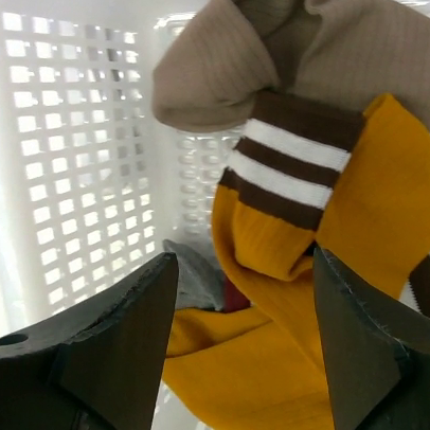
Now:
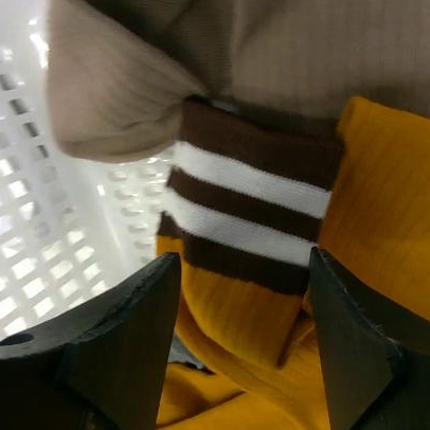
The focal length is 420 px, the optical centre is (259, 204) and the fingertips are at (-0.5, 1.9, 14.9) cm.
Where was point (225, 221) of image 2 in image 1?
[271, 174]
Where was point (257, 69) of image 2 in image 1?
[315, 76]
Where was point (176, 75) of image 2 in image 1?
[269, 68]
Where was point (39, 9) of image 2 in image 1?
[170, 12]
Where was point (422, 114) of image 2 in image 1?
[418, 118]
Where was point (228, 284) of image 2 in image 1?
[264, 219]
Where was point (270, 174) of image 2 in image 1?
[308, 139]
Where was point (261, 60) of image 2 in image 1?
[319, 71]
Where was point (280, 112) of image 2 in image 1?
[324, 105]
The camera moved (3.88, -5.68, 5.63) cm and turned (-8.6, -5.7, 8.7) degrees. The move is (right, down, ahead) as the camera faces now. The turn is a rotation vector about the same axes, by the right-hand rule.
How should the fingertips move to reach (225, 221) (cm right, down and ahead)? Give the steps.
In image 1: (271, 174)
Lens distortion: small
Corrected for the turn = (271, 174) rotated by (8.6, 5.7, -8.7) degrees = (304, 104)
Parallax in y = 104 - 221 = -117 px
Pixels from centre = 104 - 204 = -100 px
Depth = (focal length * move down - pixels from centre * move ahead) / parallax = (420 * (-5.68) - (-100) * 5.63) / (-117) = (-2385.6 - (-563)) / (-117) = -1822.6 / (-117) = 15.6 cm
Right of the camera = (x - centre x) * depth / focal length = (225 - 259) * 15.6 / 420 = -1.3 cm
Down from the camera = (y - centre y) * depth / focal length = (221 - 204) * 15.6 / 420 = 0.6 cm
Offset = (right, down, depth) - fingertips = (-1.3, 0.6, 15.6) - (-0.5, 1.9, 14.9) = (-0.8, -1.3, 0.7) cm
Between the fingers? maybe
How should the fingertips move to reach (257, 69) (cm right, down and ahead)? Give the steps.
In image 1: (315, 76)
Lens distortion: small
Corrected for the turn = (315, 76) rotated by (8.6, 5.7, -8.7) degrees = (336, -11)
Parallax in y = -11 - 69 = -80 px
Pixels from centre = -11 - 204 = -215 px
Depth = (focal length * move down - pixels from centre * move ahead) / parallax = (420 * (-5.68) - (-215) * 5.63) / (-80) = (-2385.6 - (-1210.45)) / (-80) = -1175.15 / (-80) = 14.7 cm
Right of the camera = (x - centre x) * depth / focal length = (257 - 259) * 14.7 / 420 = -0.1 cm
Down from the camera = (y - centre y) * depth / focal length = (69 - 204) * 14.7 / 420 = -4.7 cm
Offset = (right, down, depth) - fingertips = (-0.1, -4.7, 14.7) - (-0.5, 1.9, 14.9) = (0.4, -6.6, -0.2) cm
Between the fingers? no
